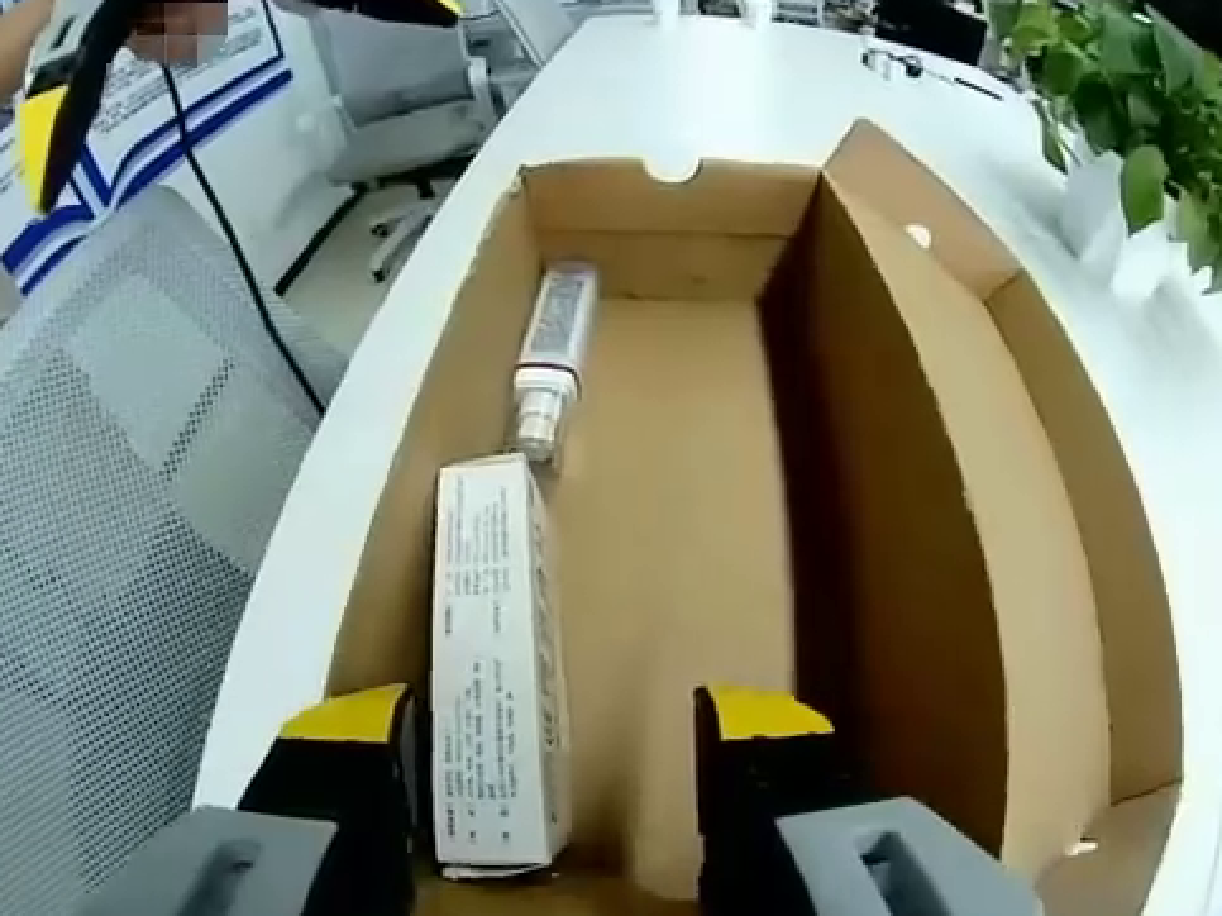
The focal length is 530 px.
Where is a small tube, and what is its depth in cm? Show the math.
Location: (547, 373)
Endpoints: (520, 355), (582, 366)
Size in pixels = sqrt((582 - 520)**2 + (366 - 355)**2) = 63 px
Physical size ~ 2.8 cm
Distance from the camera = focal length * physical size / size in pixels = 530 * 2.8 / 63 = 23.6 cm
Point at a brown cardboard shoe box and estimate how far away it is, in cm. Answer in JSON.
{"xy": [846, 487], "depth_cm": 18.7}
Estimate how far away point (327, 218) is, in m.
1.907
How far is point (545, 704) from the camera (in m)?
0.131
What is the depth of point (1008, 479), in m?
0.125
